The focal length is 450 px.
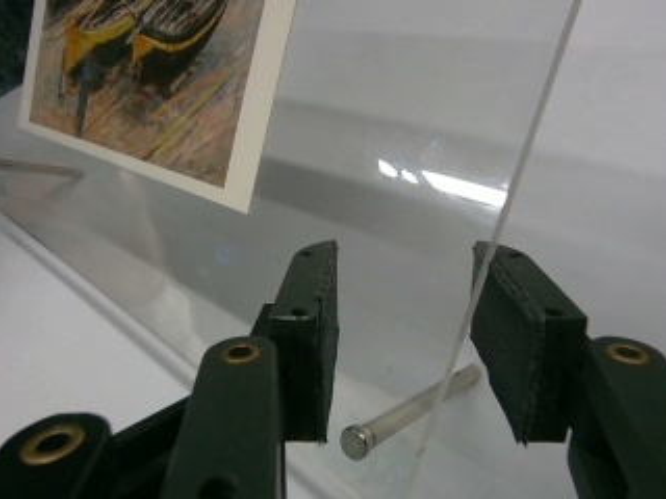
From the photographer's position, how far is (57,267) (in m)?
0.274

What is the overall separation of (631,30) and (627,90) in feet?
0.188

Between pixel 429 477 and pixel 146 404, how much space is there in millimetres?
121

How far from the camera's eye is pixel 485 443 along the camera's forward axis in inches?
5.46

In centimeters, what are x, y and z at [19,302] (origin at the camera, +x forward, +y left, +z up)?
(26.2, 17.2, -2.9)

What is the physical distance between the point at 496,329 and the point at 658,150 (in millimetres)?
156

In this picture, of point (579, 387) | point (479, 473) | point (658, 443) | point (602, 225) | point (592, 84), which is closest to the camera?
point (658, 443)

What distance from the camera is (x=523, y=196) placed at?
7.64 inches

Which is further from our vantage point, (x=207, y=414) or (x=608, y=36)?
(x=608, y=36)

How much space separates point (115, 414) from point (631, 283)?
21.0 centimetres

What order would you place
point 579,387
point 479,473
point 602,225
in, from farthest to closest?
point 602,225 → point 479,473 → point 579,387

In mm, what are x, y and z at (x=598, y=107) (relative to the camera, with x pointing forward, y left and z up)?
(213, -132, 71)

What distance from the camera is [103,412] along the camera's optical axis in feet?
0.651

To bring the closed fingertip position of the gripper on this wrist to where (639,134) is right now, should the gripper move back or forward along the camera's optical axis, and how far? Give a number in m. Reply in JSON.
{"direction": "forward", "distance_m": 0.083}

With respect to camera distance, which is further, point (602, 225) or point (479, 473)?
point (602, 225)

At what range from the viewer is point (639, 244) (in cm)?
16.2

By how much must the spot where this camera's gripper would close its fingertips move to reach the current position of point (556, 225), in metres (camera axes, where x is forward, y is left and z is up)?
(0.068, -0.074, 0.016)

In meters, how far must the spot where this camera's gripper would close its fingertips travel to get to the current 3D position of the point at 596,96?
0.178

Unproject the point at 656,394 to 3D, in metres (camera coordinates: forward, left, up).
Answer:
(0.058, -0.044, -0.020)

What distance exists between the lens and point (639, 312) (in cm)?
14.7

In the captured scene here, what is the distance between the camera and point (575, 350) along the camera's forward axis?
0.238ft

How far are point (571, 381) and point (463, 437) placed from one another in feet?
0.257

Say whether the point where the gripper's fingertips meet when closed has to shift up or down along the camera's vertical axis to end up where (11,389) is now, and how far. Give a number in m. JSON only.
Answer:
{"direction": "down", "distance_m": 0.059}

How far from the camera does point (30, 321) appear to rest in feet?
0.819

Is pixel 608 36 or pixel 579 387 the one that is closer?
pixel 579 387

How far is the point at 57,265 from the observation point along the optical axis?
27.4 cm
